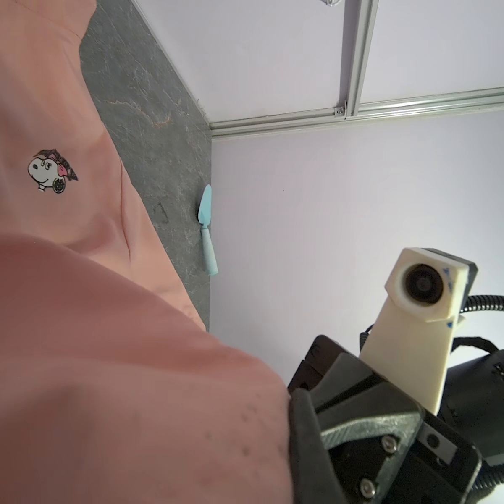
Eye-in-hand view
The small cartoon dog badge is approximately 0.034 meters in width.
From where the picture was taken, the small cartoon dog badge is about 0.266 meters away.
